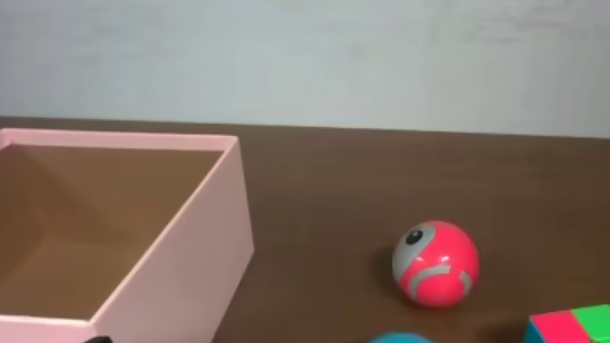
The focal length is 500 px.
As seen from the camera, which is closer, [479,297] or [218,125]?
[479,297]

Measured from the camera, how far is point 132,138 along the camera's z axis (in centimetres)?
39.0

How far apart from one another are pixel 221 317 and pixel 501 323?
0.190 metres

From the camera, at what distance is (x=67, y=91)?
2.330ft

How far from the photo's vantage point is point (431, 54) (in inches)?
22.93

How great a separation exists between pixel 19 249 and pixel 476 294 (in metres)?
0.357

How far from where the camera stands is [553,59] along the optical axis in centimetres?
55.2

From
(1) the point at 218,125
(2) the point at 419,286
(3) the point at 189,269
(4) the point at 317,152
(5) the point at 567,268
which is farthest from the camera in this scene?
(1) the point at 218,125

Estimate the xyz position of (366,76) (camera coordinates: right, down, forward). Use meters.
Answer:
(0.077, -0.116, 0.612)

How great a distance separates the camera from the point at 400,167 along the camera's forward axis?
21.18 inches

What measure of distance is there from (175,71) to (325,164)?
24.7 cm

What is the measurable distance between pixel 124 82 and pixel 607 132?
61.7cm

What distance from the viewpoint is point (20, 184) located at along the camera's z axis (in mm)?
418

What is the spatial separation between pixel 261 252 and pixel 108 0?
0.402 metres

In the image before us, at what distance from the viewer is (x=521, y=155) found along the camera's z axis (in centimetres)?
54.8

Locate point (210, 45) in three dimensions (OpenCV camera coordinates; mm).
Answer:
(-113, -154, 636)

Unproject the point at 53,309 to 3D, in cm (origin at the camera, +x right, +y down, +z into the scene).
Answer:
(-17.6, 9.8, 37.4)

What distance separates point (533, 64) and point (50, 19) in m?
0.594

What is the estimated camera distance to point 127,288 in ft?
0.759

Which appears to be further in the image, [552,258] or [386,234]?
[386,234]

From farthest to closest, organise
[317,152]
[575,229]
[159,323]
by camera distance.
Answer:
1. [317,152]
2. [575,229]
3. [159,323]

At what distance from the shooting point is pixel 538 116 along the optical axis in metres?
0.587

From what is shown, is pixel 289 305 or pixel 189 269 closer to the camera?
pixel 189 269
